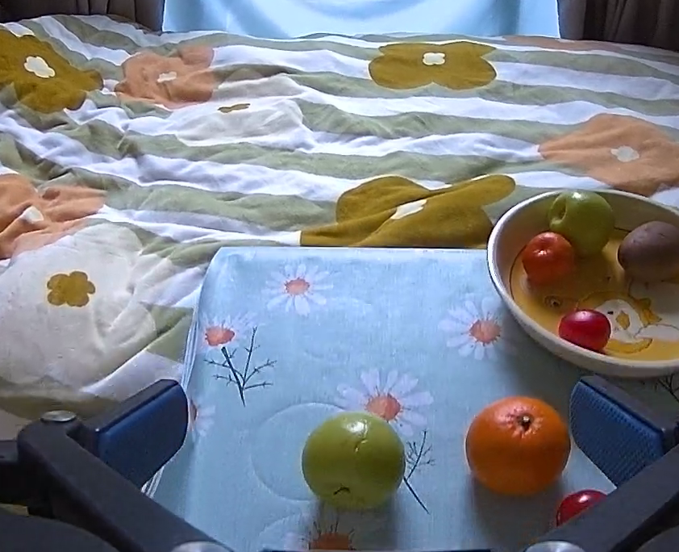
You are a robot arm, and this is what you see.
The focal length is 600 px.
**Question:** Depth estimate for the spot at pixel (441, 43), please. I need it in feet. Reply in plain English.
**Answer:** Close to 4.2 feet.

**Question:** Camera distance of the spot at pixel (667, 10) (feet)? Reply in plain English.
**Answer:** About 4.3 feet.

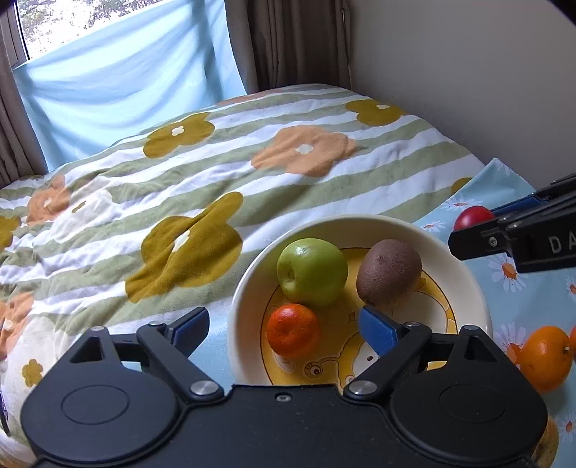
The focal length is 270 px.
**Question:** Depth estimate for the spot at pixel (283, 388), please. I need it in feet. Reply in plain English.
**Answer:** Close to 0.2 feet.

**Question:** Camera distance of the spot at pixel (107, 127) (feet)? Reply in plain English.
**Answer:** About 3.4 feet.

